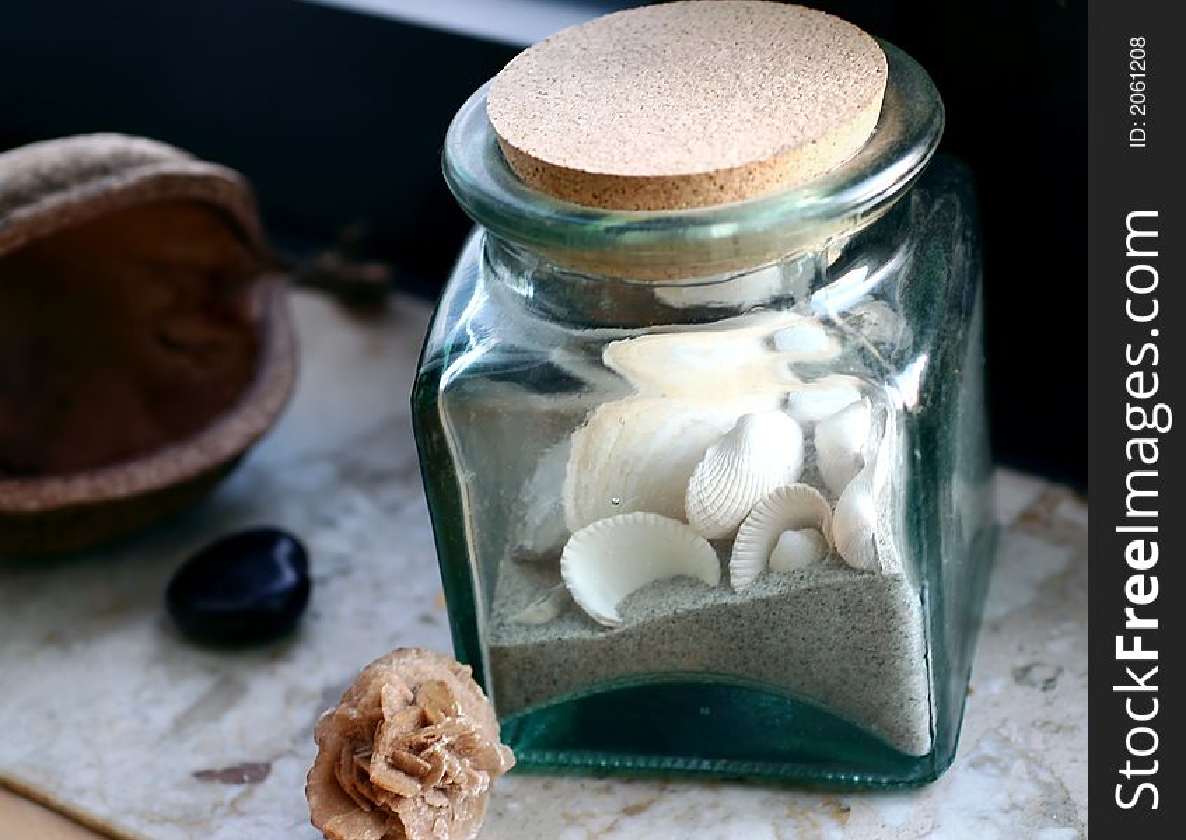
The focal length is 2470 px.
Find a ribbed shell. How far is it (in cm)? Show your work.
Pixel: (632, 560)
Edges: (562, 574), (710, 545)
Span in pixels = √((710 - 562)² + (574 - 545)²) = 151 px
Physical span ≈ 2.7 cm
Depth = focal length · physical span / span in pixels = 2470 · 2.7 / 151 = 44.2 cm
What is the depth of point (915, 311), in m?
0.426
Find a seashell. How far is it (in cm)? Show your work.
Pixel: (646, 452)
Edges: (562, 500), (775, 394)
Span in pixels = √((775 - 562)² + (500 - 394)²) = 238 px
Physical span ≈ 4.1 cm
Depth = focal length · physical span / span in pixels = 2470 · 4.1 / 238 = 42.6 cm
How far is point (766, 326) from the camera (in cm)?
41.8
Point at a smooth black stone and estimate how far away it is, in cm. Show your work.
Pixel: (241, 588)
Edges: (170, 615), (308, 563)
Span in pixels = √((308 - 170)² + (615 - 563)²) = 147 px
Physical span ≈ 3.0 cm
Depth = focal length · physical span / span in pixels = 2470 · 3.0 / 147 = 50.4 cm
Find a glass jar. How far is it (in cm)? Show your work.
Pixel: (688, 398)
Edges: (710, 773), (884, 45)
Span in pixels = √((884 - 710)² + (773 - 45)²) = 749 px
Physical span ≈ 13.1 cm
Depth = focal length · physical span / span in pixels = 2470 · 13.1 / 749 = 43.2 cm
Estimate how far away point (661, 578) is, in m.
0.439
